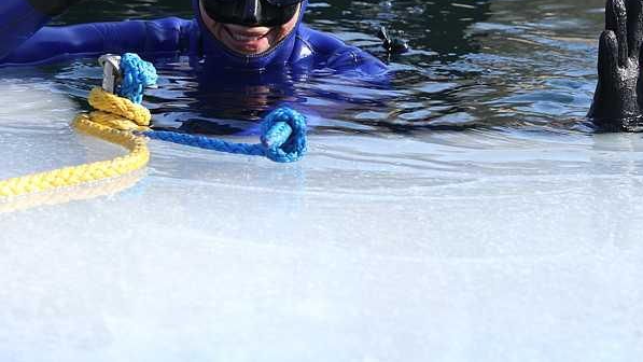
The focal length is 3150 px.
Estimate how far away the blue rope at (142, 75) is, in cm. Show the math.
Endpoints: (113, 87), (305, 153)
Actual size ≈ 35.4 cm
Apparent size = √((305 - 113)² + (153 - 87)²) = 203 px
Depth = focal length · actual size / apparent size = 3150 · 35.4 / 203 = 549.3 cm
